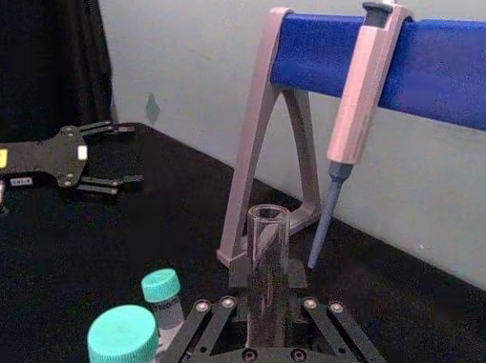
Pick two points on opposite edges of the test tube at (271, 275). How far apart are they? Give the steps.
True size ≈ 1.4 cm
Edges: (249, 275), (286, 276)
Size in pixels = √((286 - 249)² + (276 - 275)²) = 37 px
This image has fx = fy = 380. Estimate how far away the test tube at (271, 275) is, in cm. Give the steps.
Depth = focal length · true size / size in pixels = 380 · 1.4 / 37 = 14.4 cm
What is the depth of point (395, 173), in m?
0.435
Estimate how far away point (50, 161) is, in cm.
35.9
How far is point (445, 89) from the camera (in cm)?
25.5
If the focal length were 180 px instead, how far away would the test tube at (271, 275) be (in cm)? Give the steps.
Depth = focal length · true size / size in pixels = 180 · 1.4 / 37 = 6.8 cm
